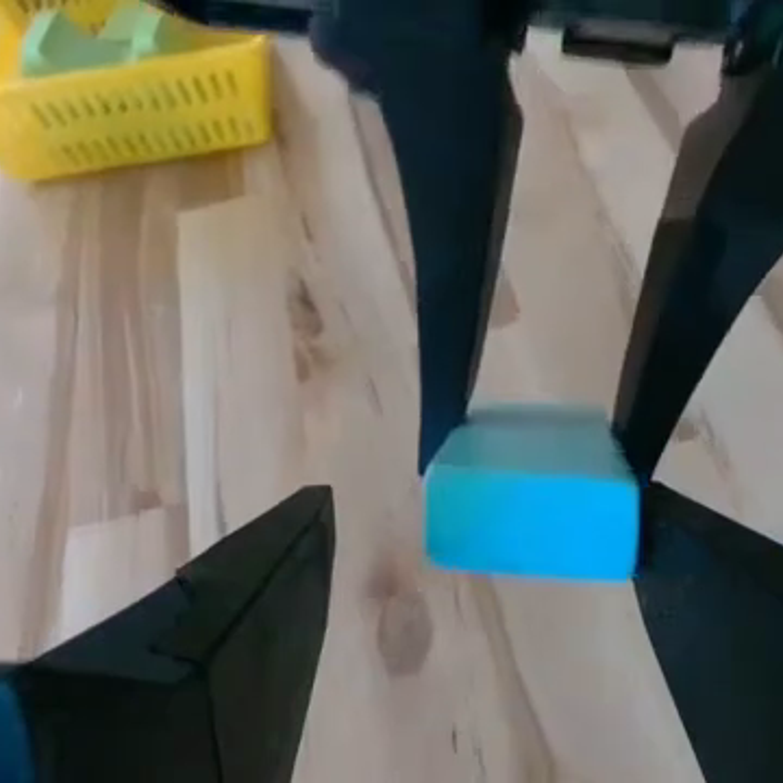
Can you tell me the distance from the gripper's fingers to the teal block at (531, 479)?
0.017 m.
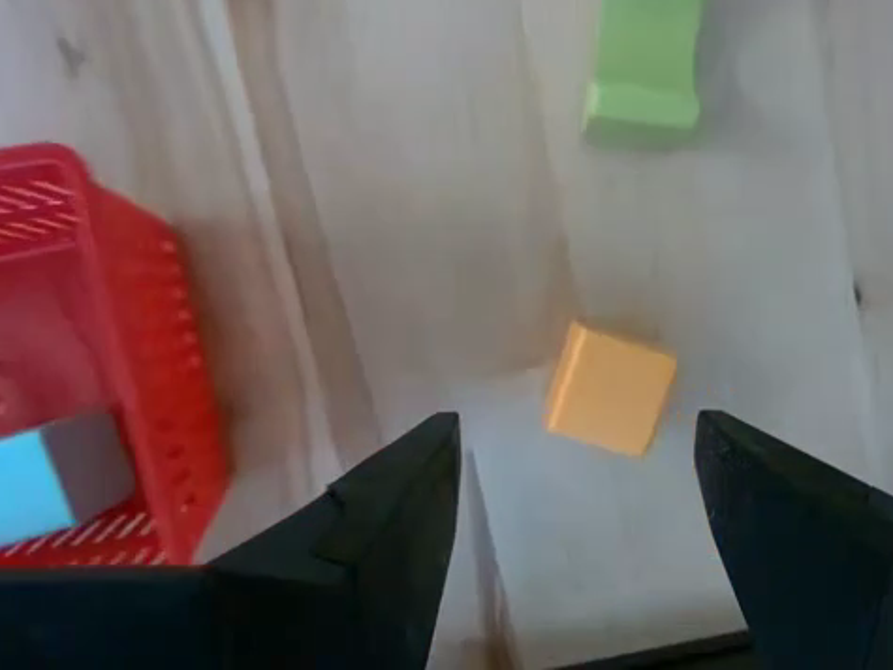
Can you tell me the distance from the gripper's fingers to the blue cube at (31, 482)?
0.166 m.
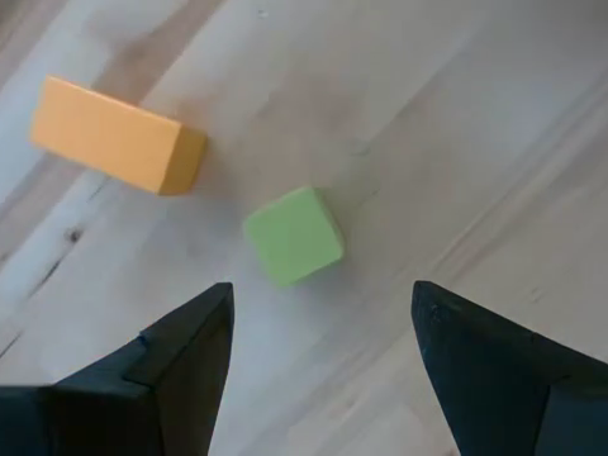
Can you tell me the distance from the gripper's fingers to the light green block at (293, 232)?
0.048 m.
